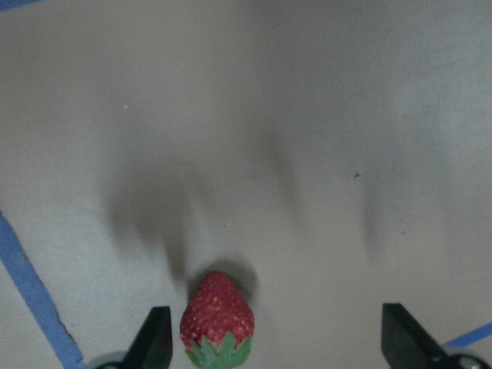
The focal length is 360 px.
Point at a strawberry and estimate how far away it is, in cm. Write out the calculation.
Location: (217, 320)
Edges: (181, 320), (253, 320)
Apparent size = 253 - 181 = 72 px
Physical size: about 3.0 cm
Depth = focal length * physical size / apparent size = 360 * 3.0 / 72 = 15.0 cm
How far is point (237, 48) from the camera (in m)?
0.14
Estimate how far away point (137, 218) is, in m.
0.15
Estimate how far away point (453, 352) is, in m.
0.22
